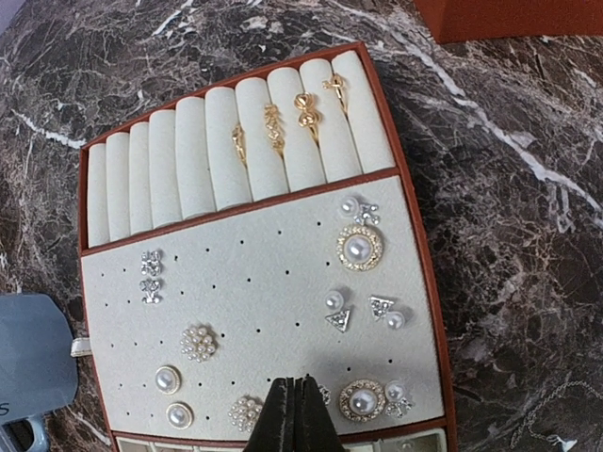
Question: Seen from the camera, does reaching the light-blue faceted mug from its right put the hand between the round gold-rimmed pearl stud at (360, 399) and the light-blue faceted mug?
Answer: yes

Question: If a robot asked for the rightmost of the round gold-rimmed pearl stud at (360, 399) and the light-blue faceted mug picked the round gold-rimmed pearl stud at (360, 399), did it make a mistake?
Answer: no

